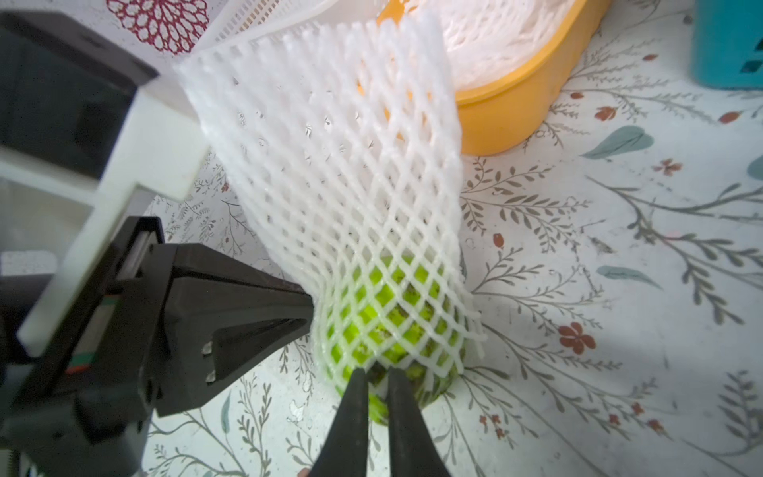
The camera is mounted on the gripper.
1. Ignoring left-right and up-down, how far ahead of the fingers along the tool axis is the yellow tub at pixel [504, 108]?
Around 109 millimetres
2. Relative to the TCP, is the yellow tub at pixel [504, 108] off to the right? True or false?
True
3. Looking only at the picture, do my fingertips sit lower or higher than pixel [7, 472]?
Higher
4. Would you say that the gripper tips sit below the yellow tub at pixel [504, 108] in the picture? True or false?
True
